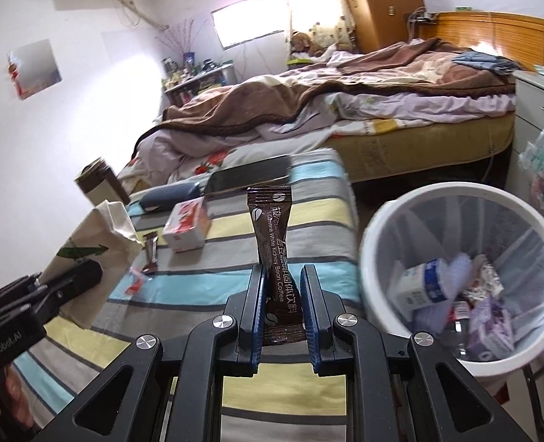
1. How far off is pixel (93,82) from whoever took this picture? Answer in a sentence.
Pixel (93,82) has a depth from the camera of 52.7 in.
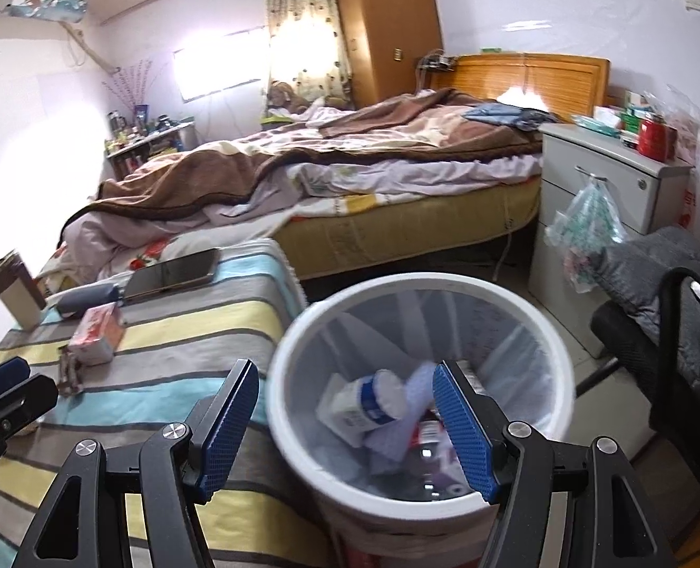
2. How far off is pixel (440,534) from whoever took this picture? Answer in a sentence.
Pixel (440,534) has a depth from the camera of 7.8 in.
